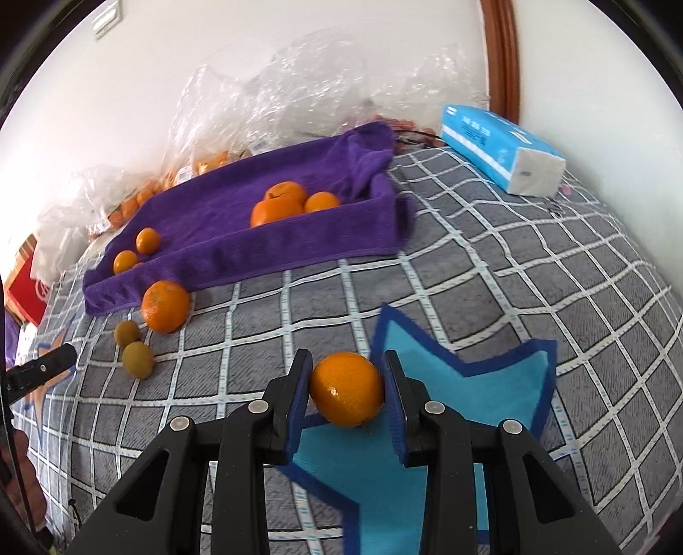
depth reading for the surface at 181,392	13.0 cm
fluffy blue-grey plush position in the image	no fluffy blue-grey plush visible
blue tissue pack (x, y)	499,149
